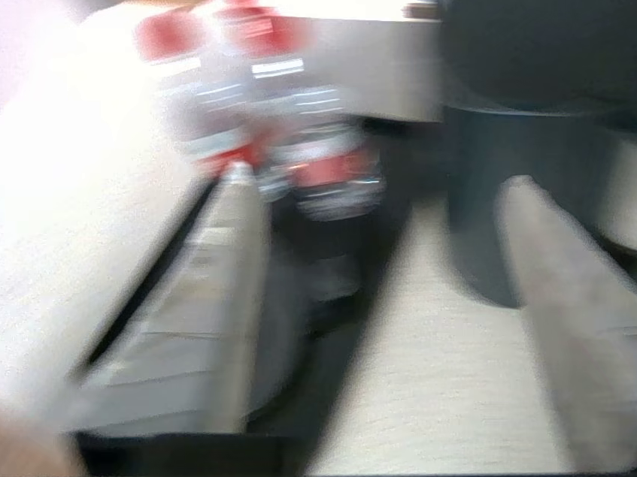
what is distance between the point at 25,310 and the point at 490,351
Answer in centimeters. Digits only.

48

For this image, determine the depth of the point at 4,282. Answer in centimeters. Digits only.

57

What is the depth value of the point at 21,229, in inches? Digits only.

24

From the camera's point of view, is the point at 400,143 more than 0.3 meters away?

yep

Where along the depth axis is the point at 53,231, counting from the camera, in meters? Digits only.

0.59

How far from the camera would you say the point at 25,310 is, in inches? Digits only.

21

